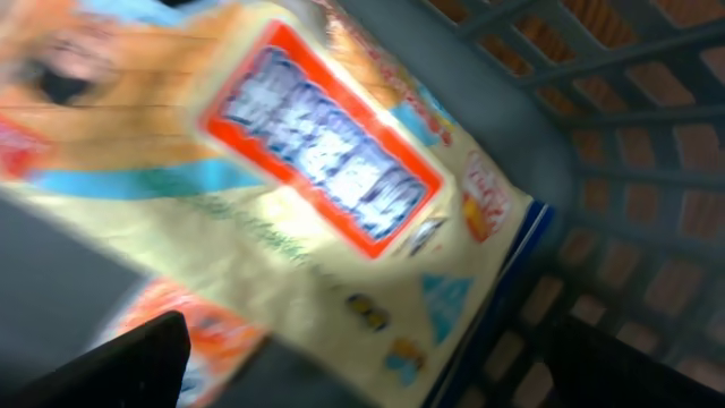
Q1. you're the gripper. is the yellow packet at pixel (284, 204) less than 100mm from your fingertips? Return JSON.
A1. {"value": true}

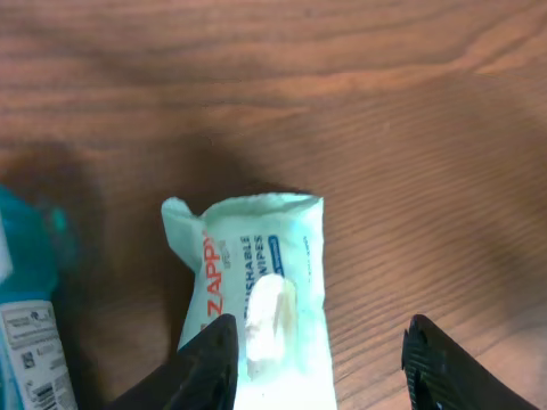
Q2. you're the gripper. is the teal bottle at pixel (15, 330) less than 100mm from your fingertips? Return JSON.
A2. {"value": true}

